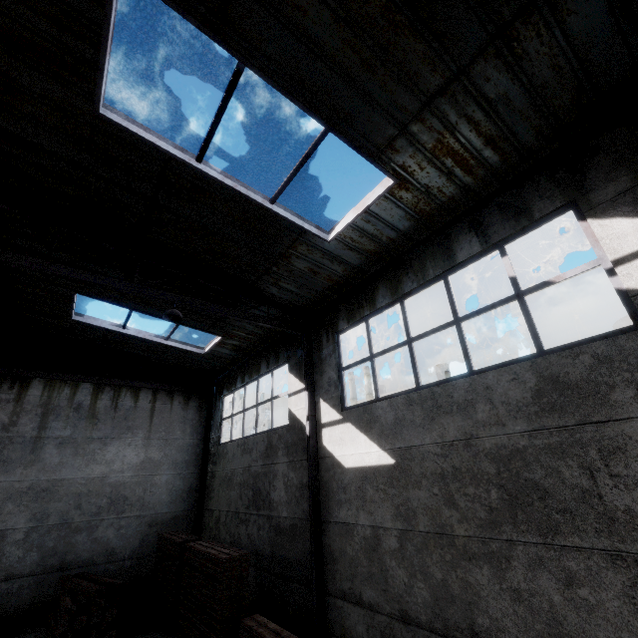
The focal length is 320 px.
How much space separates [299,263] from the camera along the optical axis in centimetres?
771

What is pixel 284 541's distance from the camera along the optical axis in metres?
8.35

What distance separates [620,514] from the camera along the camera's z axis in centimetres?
360

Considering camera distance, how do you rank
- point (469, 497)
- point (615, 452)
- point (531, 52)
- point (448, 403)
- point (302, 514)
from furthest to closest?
point (302, 514)
point (448, 403)
point (469, 497)
point (531, 52)
point (615, 452)

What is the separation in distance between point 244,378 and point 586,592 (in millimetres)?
10898

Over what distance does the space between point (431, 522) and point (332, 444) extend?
2.87 meters

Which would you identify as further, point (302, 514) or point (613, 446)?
point (302, 514)

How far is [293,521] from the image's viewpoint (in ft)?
27.0

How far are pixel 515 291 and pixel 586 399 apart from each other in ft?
5.97

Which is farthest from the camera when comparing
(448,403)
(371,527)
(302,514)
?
(302,514)

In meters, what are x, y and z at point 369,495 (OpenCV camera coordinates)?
(1.02, 3.59, 6.48)

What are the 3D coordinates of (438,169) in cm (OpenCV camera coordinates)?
(204, -255, 545)

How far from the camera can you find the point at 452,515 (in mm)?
5078

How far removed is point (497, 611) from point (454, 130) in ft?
22.5

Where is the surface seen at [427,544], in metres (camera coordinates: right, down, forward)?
(1.80, 3.75, 5.30)

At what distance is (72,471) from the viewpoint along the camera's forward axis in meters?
11.3

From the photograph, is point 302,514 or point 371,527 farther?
point 302,514

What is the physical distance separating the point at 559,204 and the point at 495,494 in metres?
4.43

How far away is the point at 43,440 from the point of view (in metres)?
11.1

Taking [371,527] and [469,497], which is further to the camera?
[371,527]

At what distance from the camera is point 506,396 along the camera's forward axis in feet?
15.8

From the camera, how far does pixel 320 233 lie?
6.86m

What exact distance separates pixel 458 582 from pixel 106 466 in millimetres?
12357
